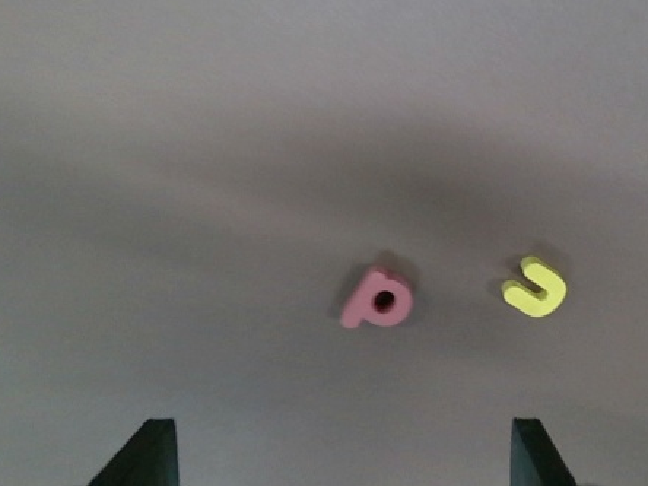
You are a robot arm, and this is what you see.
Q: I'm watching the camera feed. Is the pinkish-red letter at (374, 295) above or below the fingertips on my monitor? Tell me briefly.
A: The pinkish-red letter at (374, 295) appears above the fingertips in the shot.
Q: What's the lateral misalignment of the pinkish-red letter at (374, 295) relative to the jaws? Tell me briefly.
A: Approximately 0.7 cm to the right.
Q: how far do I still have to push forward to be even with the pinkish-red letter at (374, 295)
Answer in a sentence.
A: The pinkish-red letter at (374, 295) is 9.4 cm ahead.
